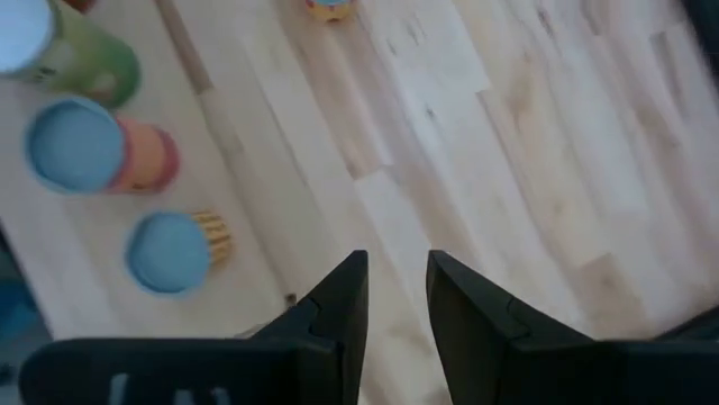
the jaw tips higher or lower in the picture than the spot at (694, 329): Higher.
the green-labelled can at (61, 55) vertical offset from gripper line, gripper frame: 6.3 cm up.
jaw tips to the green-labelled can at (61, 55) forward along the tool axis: 16.2 cm.
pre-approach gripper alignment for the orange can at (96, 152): 19.3 cm to the left / 0.1 cm up.
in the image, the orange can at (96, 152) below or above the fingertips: Above.
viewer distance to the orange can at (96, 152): 24.9 cm.
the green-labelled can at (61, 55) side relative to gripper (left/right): Left.
